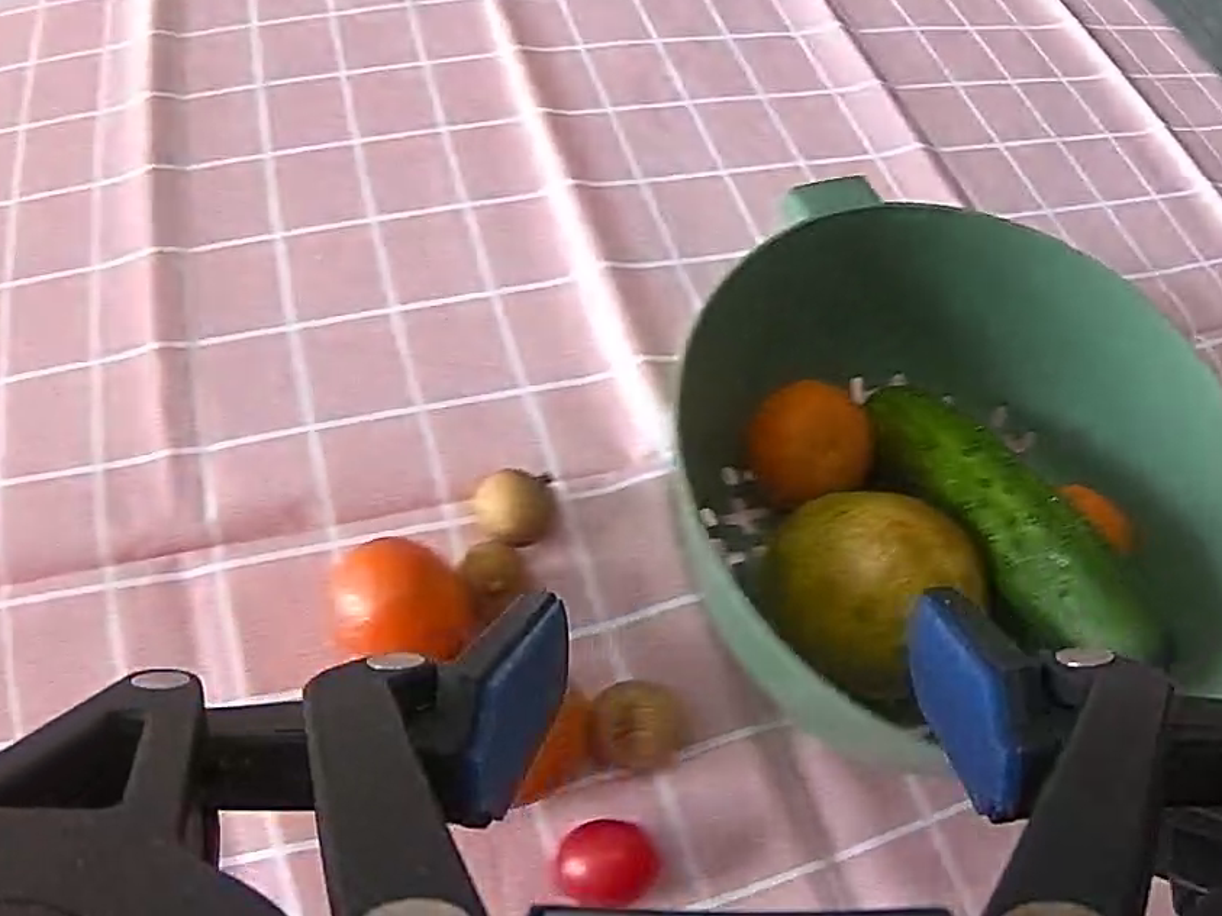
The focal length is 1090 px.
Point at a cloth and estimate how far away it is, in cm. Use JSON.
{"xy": [151, 258], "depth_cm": 36.6}
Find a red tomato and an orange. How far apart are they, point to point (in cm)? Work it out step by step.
Red tomato: pixel (609, 861), depth ≈ 26.7 cm
Orange: pixel (806, 438), depth ≈ 34.9 cm
Difference across the image ≈ 12.3 cm
Depth difference = 34.9 - 26.7 = 8.2 cm
Distance = sqrt(difference across the image^2 + depth difference^2) = sqrt(12.3^2 + 8.2^2) = 14.8 cm
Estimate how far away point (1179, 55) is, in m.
0.627
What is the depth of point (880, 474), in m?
0.362
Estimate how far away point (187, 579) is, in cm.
30.4
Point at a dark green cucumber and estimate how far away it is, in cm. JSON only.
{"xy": [1006, 525], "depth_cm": 31.4}
